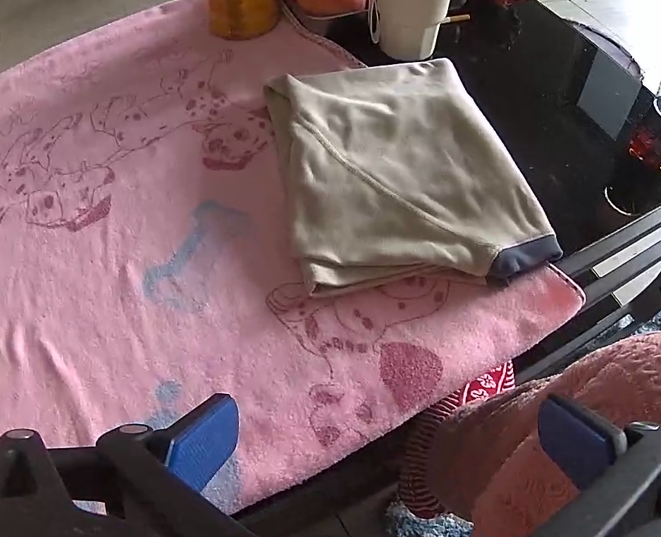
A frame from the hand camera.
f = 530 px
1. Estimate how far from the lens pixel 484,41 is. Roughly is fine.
62 cm
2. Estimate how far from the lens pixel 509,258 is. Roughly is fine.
40 cm
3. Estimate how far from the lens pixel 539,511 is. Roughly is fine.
25 cm
